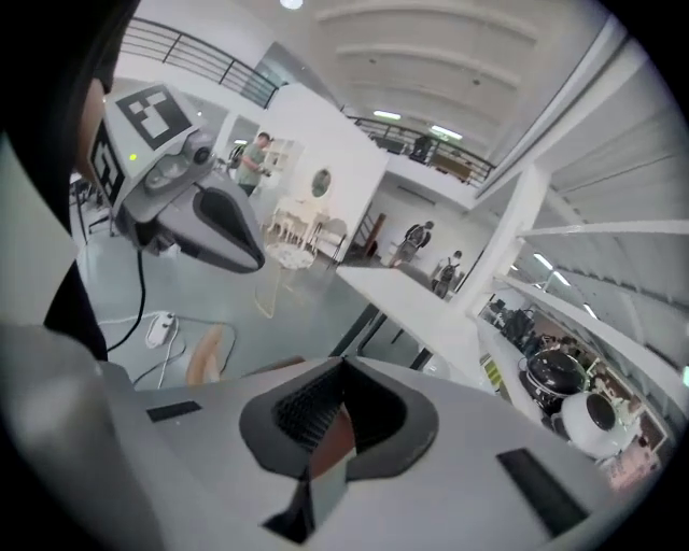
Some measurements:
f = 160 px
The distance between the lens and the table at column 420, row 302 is 0.78 m.
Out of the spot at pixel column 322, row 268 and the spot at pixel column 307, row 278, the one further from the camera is the spot at pixel column 322, row 268.
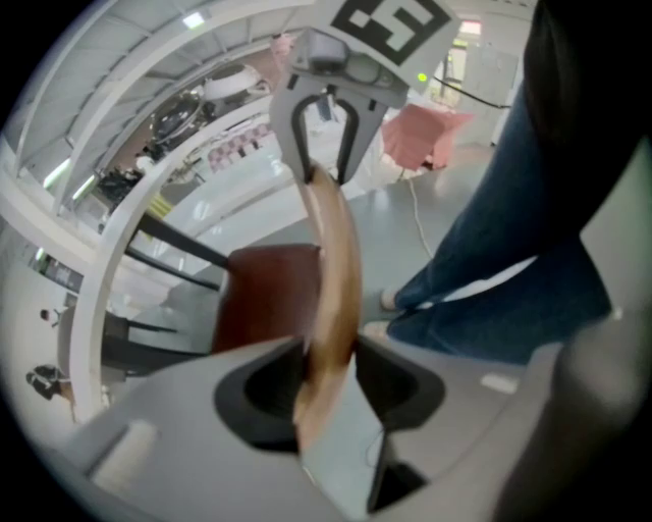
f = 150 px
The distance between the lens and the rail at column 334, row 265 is 0.11 m.
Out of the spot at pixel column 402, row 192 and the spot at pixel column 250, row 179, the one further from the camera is the spot at pixel column 402, row 192.
